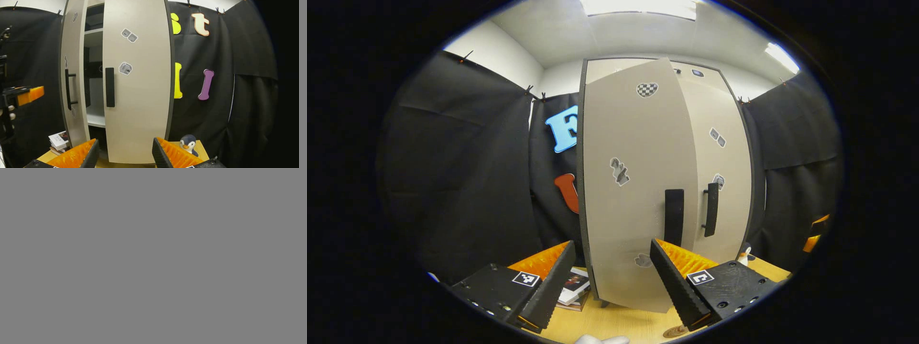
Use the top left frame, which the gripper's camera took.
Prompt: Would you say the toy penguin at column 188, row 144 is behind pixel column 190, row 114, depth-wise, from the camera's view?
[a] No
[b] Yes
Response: a

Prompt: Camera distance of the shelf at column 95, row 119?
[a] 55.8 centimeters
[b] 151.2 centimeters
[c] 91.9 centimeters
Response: a

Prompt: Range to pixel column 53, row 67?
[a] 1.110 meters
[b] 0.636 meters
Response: b

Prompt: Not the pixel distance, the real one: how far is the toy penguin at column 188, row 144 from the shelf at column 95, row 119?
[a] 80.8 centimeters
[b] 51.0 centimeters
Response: b

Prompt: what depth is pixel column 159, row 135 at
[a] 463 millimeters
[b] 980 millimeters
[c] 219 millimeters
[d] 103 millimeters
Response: a

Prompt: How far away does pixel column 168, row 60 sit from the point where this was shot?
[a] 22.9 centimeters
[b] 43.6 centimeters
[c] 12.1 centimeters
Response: b

